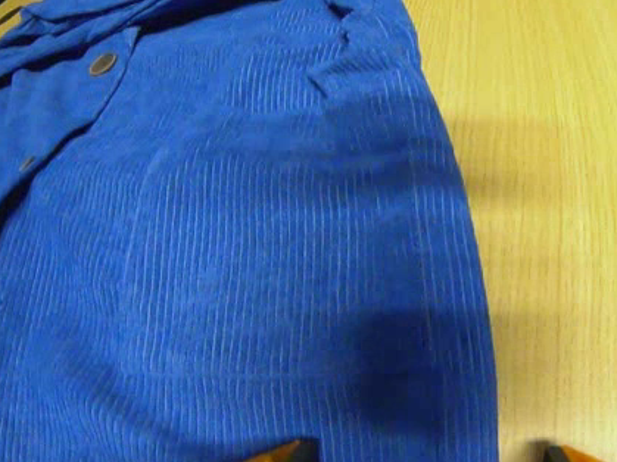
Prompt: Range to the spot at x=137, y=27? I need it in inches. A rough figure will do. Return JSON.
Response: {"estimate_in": 11}

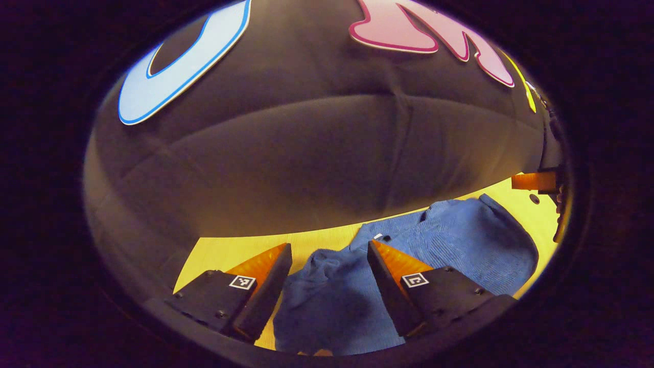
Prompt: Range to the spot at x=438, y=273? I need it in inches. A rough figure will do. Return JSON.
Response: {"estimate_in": 3}

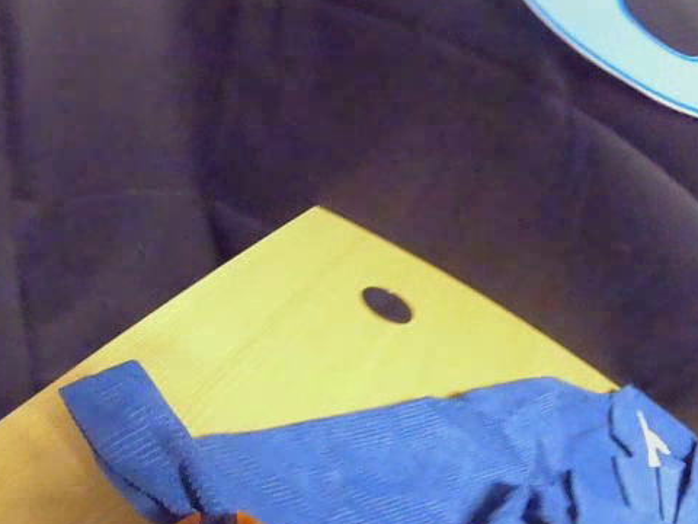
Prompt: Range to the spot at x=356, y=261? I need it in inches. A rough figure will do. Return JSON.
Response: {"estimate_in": 18}

